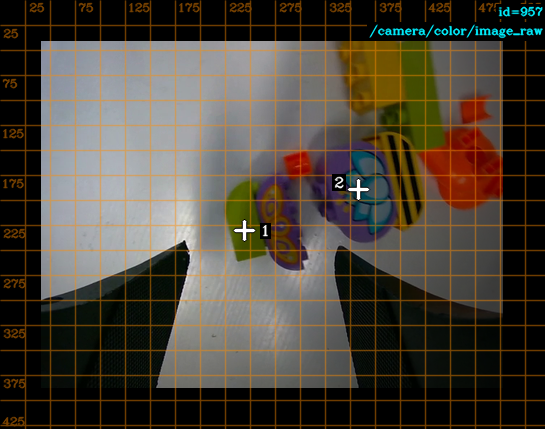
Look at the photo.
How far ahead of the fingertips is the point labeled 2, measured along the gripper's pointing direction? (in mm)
41 mm

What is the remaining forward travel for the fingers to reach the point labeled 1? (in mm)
22 mm

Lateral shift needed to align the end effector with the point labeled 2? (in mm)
Right by 59 mm

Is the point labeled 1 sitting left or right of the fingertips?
Left

